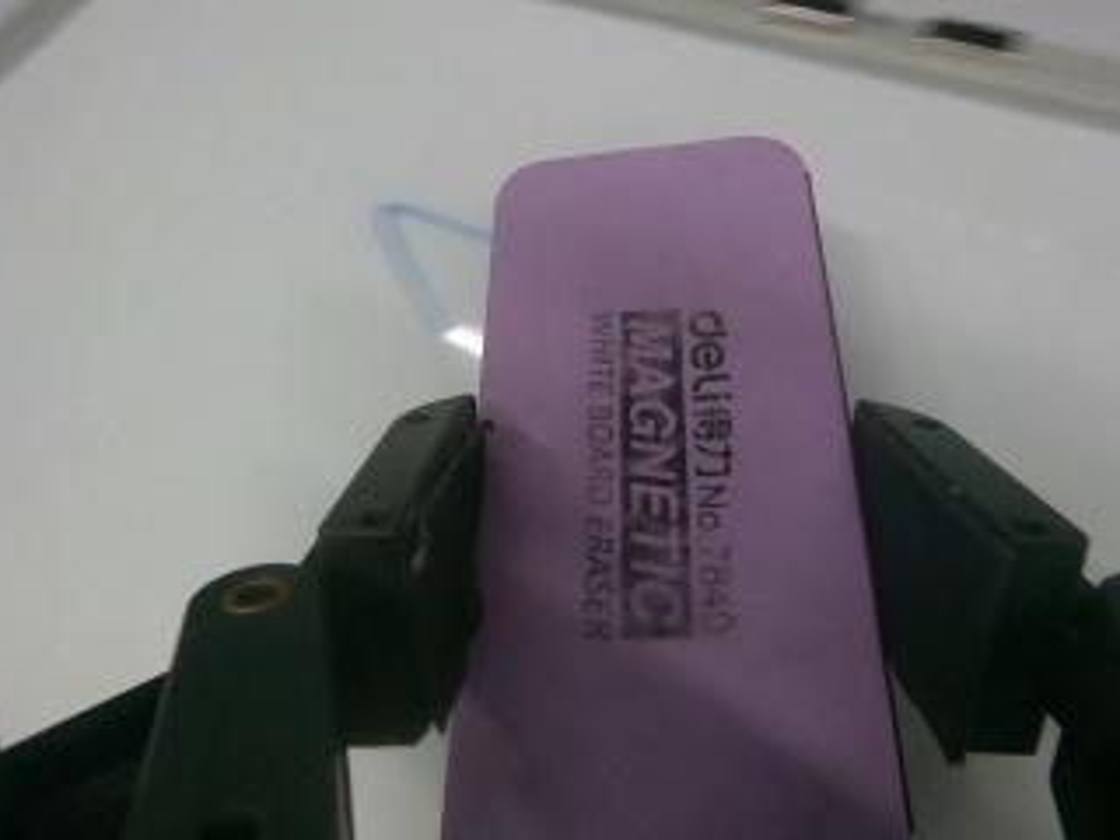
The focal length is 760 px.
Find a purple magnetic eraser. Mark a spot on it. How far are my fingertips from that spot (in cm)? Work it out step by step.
Where the fingertips would meet: at (646, 478), depth ≈ 11.2 cm
Purple magnetic eraser: at (673, 712), depth ≈ 7.7 cm
Ahead = object depth − fingertip depth = 7.7 − 11.2 = -3.5 cm
Right of the fingertips ≈ 0.0 cm
Down from the fingertips ≈ 2.1 cm
Straight-line distance = √(ahead² + right² + down²) = √((-3.5)² + 0.0² + 2.1²) = 4.1 cm
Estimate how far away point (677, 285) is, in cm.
9.7
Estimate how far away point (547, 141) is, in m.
0.167
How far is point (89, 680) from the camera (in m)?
0.130
